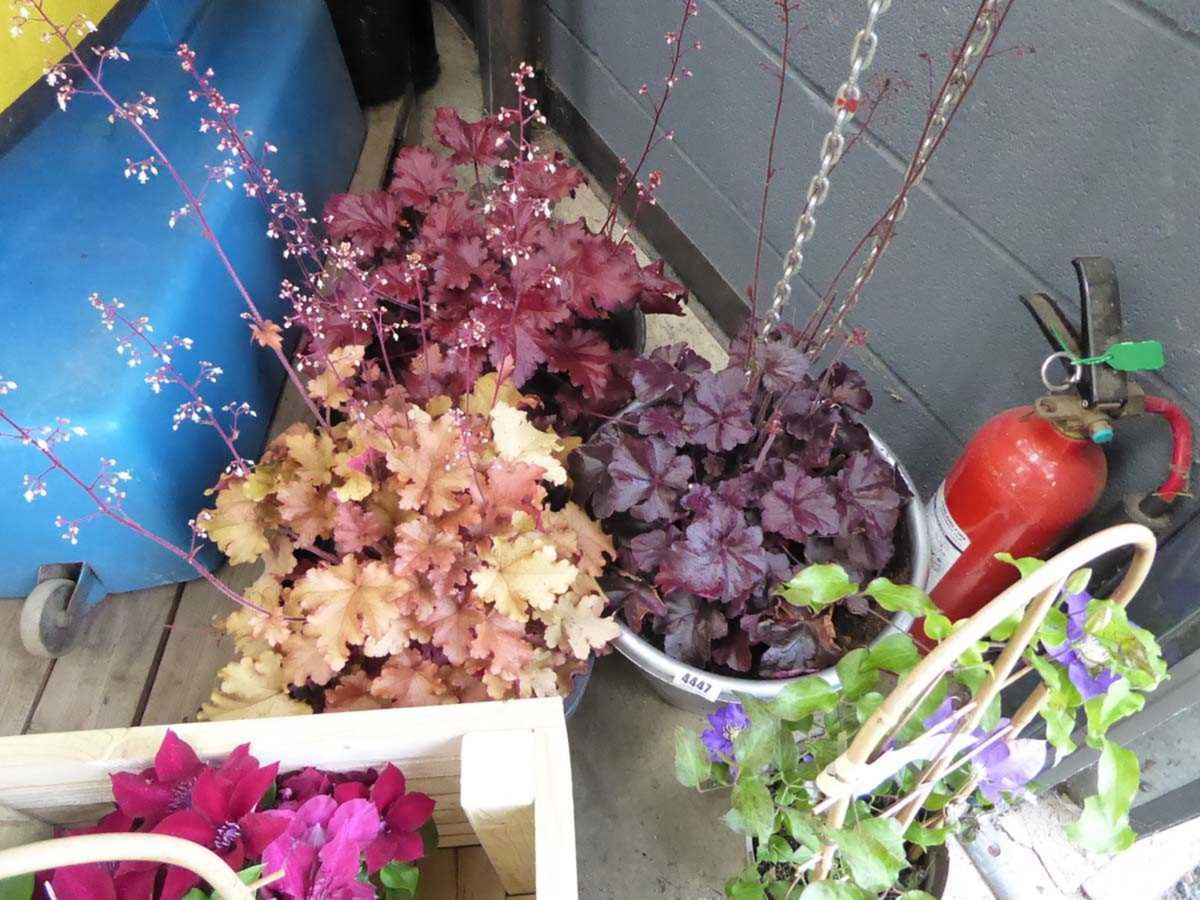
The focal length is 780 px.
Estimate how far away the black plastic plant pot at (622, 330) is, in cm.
132.3
